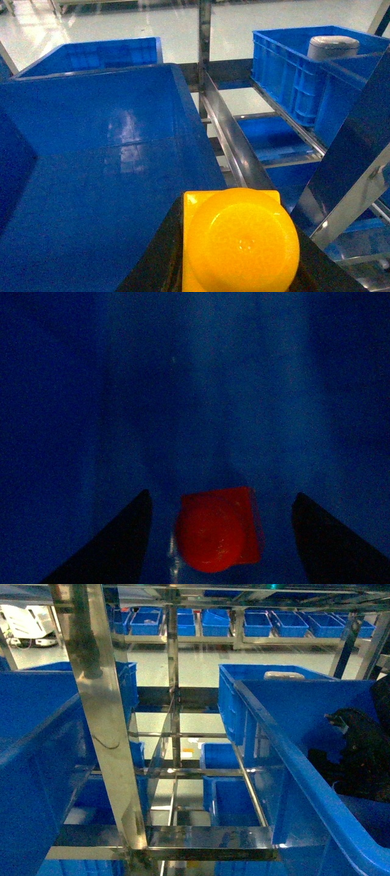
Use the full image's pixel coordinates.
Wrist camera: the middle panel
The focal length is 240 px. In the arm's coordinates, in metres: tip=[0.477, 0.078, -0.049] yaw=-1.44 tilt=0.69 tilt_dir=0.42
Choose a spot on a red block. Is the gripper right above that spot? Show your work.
Red block: at (216, 532)
Going straight down, the gripper lands at: (220, 497)
Error right in the picture ≈ 0.001 m
Error up in the picture ≈ -0.011 m
Picture right, in the arm's axes = (cos(yaw), sin(yaw)) = (cos(-1.44), sin(-1.44)) = (0.130, -0.991)
Picture up, in the arm's axes = (-sin(yaw), cos(yaw)) = (0.991, 0.130)
Move = error right * picture right + error up * picture up = 0.001 * (0.130, -0.991) + (-0.011) * (0.991, 0.130) = (-0.011, -0.002) m
Goal = tip + move = (0.477, 0.078) + (-0.011, -0.002) = (0.466, 0.076) m
Distance to move = sqrt((-0.011)^2 + (-0.002)^2) = 0.011 m
Lined up (within 0.02 m)? 0.011 < 0.02, so yes
